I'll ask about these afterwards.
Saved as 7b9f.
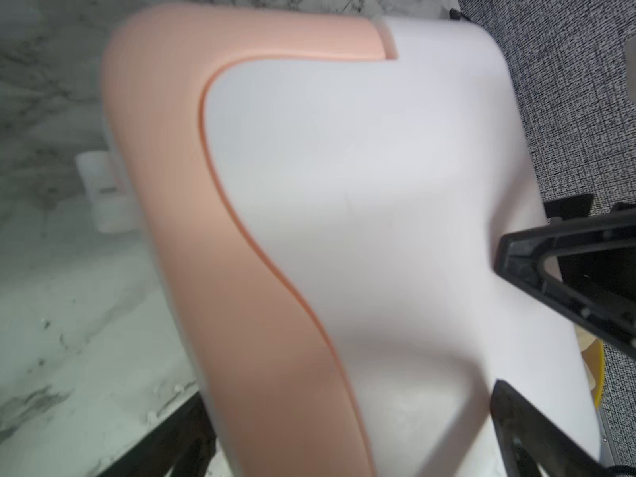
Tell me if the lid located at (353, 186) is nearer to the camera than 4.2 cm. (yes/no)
no
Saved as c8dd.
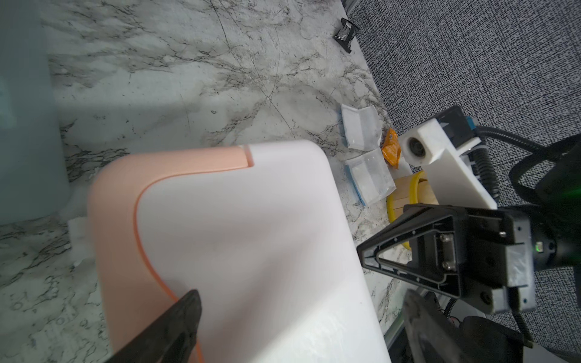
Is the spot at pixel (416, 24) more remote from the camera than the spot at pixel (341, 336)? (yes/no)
yes
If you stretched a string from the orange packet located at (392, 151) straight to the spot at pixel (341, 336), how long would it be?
about 43.5 cm
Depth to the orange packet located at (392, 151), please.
about 48.5 cm
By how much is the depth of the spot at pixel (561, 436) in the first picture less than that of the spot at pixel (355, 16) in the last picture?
55.9 cm
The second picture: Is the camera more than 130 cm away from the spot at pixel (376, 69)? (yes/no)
no
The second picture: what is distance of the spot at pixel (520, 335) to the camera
about 27.4 cm
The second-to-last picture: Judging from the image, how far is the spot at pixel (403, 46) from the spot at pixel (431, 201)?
about 4.6 cm
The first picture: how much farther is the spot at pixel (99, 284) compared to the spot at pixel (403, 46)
about 9.2 cm
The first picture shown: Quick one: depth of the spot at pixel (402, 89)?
about 7.9 cm
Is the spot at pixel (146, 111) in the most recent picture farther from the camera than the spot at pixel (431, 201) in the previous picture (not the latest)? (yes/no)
yes
